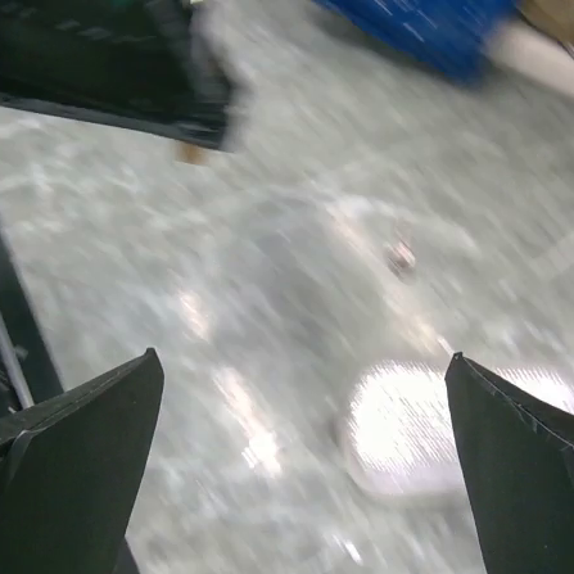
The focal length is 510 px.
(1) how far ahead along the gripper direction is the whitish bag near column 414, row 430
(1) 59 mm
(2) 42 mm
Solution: 1
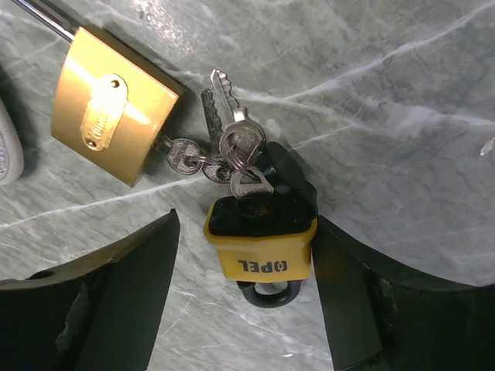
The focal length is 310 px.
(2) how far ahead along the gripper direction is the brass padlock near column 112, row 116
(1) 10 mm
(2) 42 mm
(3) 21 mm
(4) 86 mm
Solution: 3
